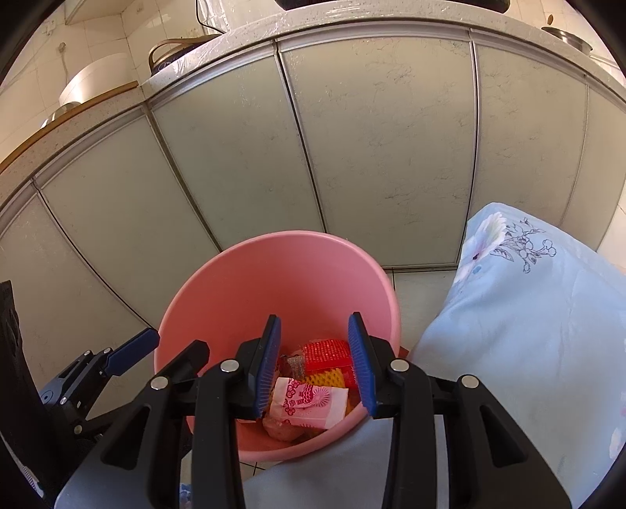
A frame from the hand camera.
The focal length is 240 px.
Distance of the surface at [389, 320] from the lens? Around 16.1 centimetres
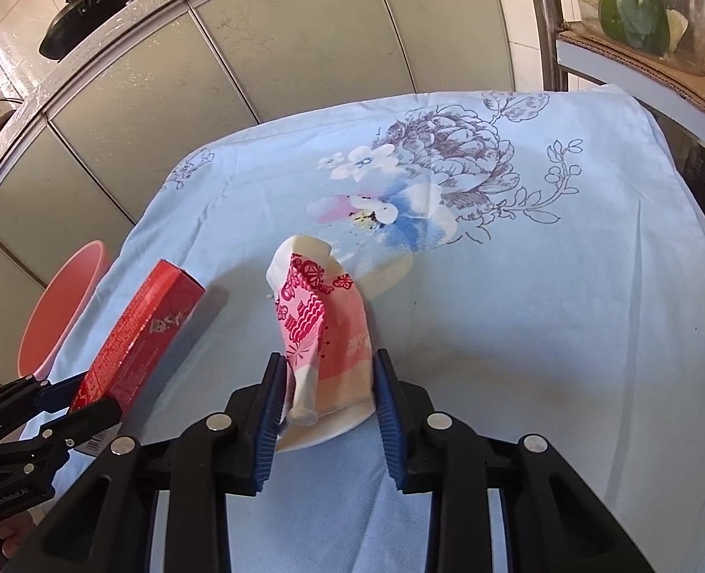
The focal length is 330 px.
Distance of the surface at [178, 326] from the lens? Around 16.8 centimetres
